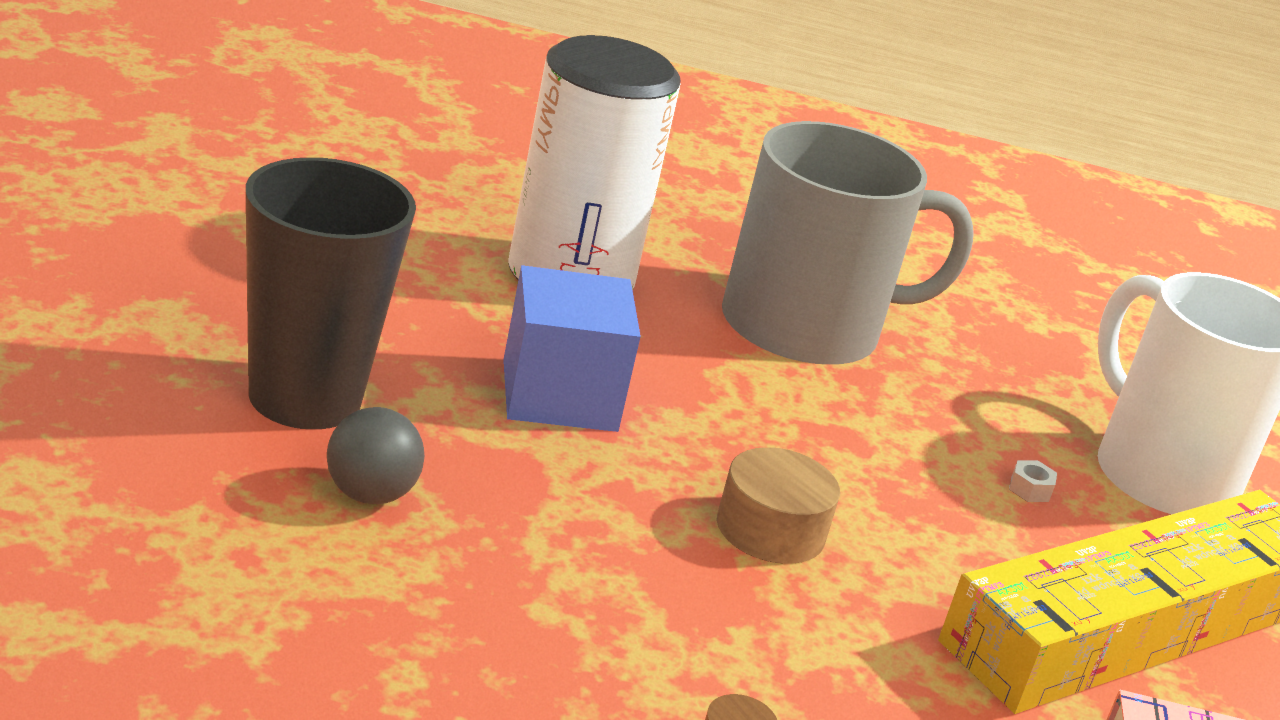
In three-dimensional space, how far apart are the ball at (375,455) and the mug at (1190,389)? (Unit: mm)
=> Around 375 millimetres.
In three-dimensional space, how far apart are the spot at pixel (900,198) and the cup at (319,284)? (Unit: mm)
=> Around 297 millimetres.
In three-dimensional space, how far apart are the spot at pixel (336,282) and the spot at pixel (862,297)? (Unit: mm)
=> Around 287 millimetres.
